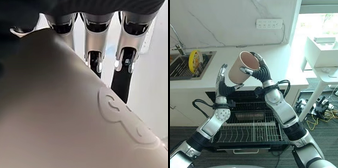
Guess how far the point at (137, 152) is from the lens.
A) 0.083 metres
B) 0.039 metres

A) 0.083 metres

Is the point at (29, 37) nearer than 0.06 metres to the camera or not?
A) No
B) Yes

A) No

Given 0.1 metres, is the point at (95, 145) nearer the camera than that?
A) No
B) Yes

B) Yes

Estimate the true distance between the point at (29, 112) and the point at (137, 152).
A) 0.050 metres
B) 0.024 metres
C) 0.012 metres

A) 0.050 metres

